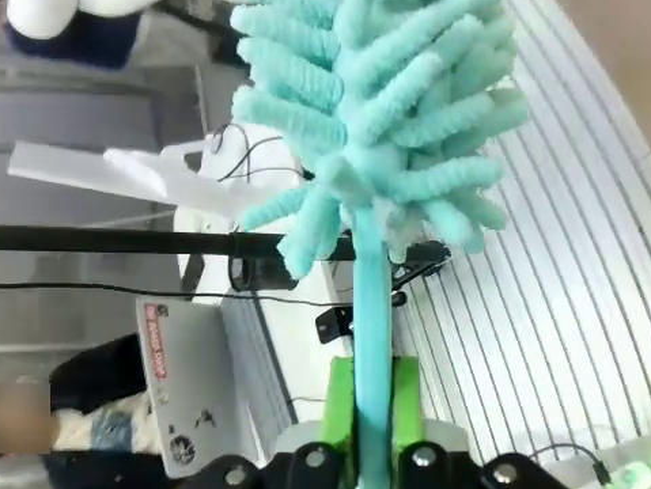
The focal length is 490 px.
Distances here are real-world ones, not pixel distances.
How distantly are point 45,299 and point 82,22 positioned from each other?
1501mm

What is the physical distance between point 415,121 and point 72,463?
5.105 ft

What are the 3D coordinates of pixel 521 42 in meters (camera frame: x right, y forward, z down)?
(0.264, 0.599, -0.280)

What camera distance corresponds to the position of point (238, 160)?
0.991m

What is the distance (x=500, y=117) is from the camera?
4.19 inches

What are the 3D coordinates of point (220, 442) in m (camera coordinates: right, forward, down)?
(-0.205, 0.878, 0.377)

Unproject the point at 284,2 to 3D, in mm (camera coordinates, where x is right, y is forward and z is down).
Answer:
(-10, 108, -58)

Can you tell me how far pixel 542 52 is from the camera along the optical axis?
0.571 metres

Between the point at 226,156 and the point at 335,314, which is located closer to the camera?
the point at 335,314

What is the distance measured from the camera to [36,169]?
621 millimetres

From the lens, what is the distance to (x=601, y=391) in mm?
497

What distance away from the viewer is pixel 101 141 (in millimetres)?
3519

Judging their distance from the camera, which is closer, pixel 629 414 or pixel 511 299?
pixel 629 414

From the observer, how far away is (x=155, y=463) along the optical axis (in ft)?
4.426

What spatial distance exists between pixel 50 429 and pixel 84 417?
121 mm

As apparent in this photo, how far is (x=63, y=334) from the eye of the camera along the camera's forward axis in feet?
7.977

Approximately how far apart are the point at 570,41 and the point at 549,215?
231 millimetres

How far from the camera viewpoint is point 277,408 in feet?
2.781

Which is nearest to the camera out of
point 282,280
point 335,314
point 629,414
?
point 629,414

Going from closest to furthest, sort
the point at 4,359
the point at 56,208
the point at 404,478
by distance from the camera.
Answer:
the point at 404,478
the point at 4,359
the point at 56,208

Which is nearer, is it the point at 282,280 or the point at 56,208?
the point at 282,280

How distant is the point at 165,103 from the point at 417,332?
371.0cm

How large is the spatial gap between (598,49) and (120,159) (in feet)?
2.978
